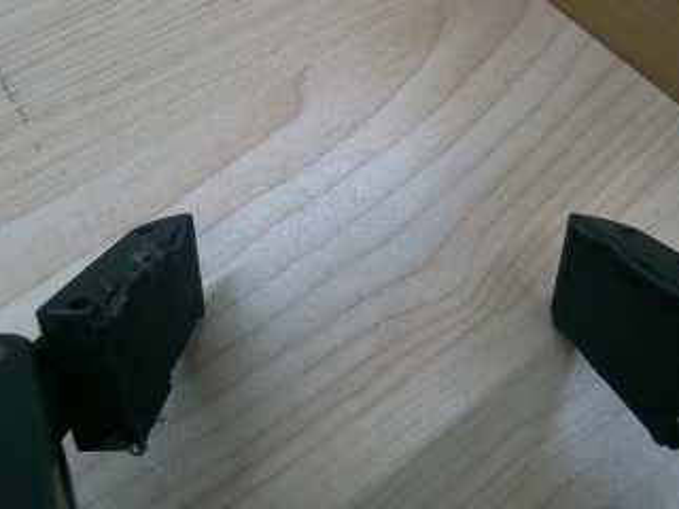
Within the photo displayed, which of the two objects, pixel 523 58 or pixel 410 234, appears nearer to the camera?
pixel 410 234

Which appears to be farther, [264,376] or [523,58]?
[523,58]

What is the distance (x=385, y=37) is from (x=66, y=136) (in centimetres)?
9.1

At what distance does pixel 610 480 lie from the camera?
0.085 m

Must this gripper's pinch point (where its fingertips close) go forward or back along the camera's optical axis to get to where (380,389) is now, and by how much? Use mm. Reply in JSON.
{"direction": "back", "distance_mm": 20}

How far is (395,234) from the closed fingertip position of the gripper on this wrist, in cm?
1.3

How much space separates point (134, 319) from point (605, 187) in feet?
0.357

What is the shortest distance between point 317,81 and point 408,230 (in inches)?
2.01

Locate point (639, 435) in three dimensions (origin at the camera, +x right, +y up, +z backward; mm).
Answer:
(59, -35, -88)

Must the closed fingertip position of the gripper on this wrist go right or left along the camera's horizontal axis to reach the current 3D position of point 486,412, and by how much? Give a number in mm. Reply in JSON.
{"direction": "right", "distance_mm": 17}

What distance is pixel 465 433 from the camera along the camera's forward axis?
0.089 meters

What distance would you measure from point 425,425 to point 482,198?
0.055m

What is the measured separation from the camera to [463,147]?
117 mm

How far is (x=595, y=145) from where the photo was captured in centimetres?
11.7

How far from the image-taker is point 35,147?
4.57 inches

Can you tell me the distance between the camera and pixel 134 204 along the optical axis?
0.359ft

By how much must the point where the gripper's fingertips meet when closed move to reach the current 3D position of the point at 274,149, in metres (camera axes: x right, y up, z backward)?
(-0.028, 0.033, -0.004)

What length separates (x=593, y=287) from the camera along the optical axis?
0.077m

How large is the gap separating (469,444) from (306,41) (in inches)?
4.46

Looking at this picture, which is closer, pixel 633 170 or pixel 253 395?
pixel 253 395

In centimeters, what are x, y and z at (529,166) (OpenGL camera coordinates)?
(4.8, 2.2, -11.4)

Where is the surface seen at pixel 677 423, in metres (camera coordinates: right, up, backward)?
(0.046, -0.023, -0.062)

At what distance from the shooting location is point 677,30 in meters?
0.114

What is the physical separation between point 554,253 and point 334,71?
7.5 centimetres

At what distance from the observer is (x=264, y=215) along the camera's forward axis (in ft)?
0.355
